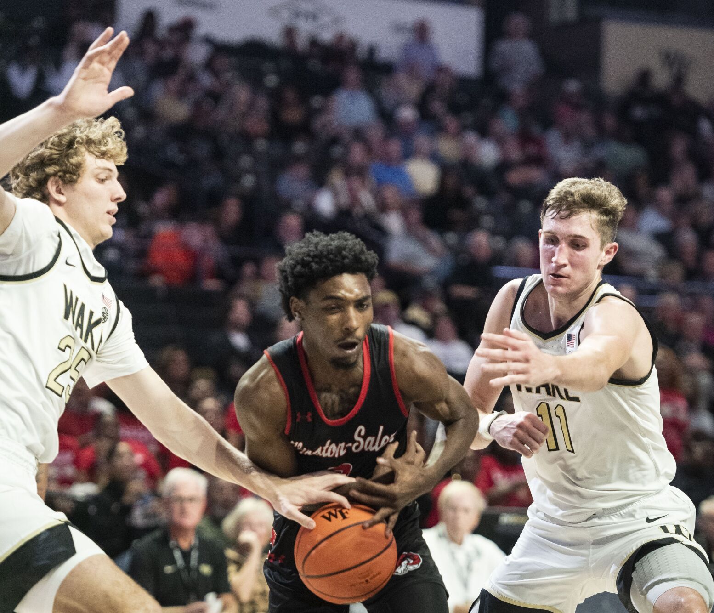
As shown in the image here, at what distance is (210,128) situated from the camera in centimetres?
1238

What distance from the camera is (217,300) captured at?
10344 millimetres

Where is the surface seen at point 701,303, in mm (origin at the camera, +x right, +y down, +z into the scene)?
(4188, -31, 11711)

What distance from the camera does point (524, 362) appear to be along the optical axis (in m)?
3.38

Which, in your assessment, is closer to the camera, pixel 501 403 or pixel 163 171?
pixel 501 403

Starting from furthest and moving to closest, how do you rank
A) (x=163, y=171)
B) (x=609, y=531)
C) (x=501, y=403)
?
(x=163, y=171)
(x=501, y=403)
(x=609, y=531)

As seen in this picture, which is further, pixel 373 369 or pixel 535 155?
pixel 535 155

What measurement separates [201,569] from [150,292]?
170 inches

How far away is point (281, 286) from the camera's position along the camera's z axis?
13.0 ft

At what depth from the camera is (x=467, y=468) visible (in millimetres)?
7992

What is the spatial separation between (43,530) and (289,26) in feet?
41.6

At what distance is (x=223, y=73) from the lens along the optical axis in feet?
42.9

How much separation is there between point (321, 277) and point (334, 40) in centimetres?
1180

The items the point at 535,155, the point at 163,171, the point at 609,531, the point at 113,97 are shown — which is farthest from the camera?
the point at 535,155

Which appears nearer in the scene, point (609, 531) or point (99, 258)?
point (609, 531)

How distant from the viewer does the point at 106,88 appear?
3.38 metres

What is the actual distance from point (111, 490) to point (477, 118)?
375 inches

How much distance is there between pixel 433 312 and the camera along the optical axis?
1036 centimetres

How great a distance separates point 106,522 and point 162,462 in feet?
3.77

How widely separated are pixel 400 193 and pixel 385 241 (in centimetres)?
139

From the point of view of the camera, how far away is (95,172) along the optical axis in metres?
3.82

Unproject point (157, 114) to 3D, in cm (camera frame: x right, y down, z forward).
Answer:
(-253, -244, 1227)

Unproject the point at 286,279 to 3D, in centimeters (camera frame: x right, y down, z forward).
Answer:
(-29, -11, 393)
